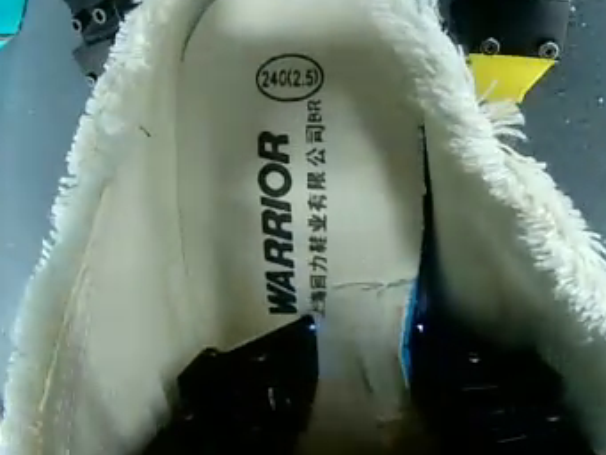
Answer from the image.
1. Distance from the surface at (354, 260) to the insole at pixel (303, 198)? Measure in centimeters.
Roughly 2.0 cm.
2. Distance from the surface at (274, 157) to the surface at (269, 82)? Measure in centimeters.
Roughly 1.8 cm.
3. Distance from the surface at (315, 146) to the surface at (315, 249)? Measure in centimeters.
Roughly 2.5 cm.
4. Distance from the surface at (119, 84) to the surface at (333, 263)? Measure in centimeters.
Roughly 6.7 cm.
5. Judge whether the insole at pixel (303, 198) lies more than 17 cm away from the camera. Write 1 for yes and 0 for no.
0
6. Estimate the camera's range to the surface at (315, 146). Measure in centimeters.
Roughly 8.8 cm.
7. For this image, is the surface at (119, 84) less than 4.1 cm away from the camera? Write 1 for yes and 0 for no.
0
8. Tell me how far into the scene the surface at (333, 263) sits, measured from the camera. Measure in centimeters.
Roughly 9.3 cm.
